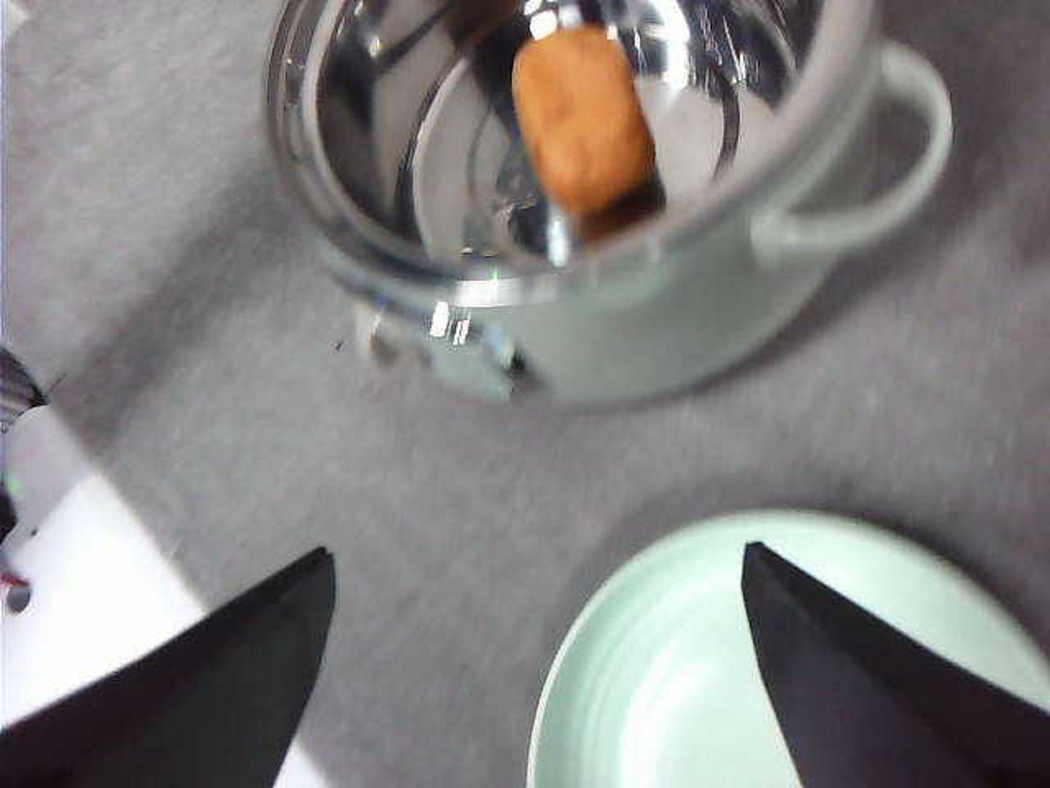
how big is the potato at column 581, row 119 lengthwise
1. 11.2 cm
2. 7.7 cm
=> 2
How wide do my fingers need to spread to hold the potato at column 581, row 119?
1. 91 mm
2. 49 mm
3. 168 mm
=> 2
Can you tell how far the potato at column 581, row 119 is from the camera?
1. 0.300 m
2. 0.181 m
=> 1
